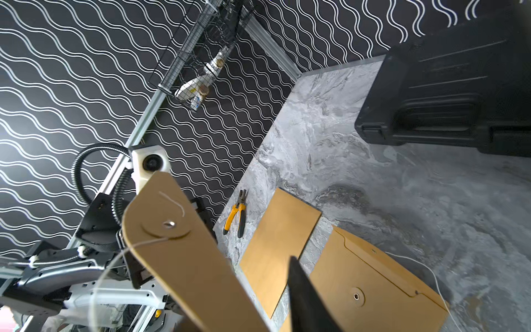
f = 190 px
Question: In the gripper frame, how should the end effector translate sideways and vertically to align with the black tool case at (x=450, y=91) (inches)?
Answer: Shift 10.9 inches to the right and 2.1 inches up.

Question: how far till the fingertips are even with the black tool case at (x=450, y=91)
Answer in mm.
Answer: Roughly 220 millimeters ahead of the tips.

